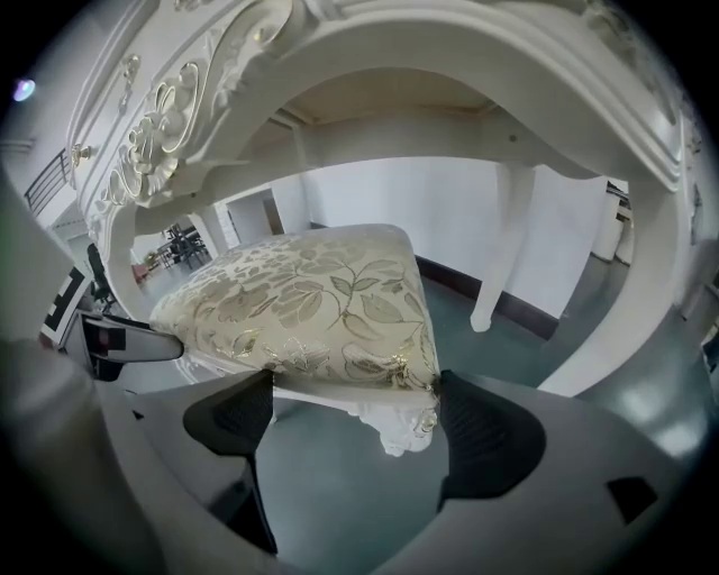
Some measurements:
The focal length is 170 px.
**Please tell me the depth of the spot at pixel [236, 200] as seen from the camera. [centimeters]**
It's about 148.9 cm away.

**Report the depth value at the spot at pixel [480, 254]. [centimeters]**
That's 62.7 cm.

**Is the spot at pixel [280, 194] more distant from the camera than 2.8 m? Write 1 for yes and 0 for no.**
0

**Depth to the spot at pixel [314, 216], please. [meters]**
Its depth is about 1.927 m.

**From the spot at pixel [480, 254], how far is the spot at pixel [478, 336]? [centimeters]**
roughly 34.0 cm

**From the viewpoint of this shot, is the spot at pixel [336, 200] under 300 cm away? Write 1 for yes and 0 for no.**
1

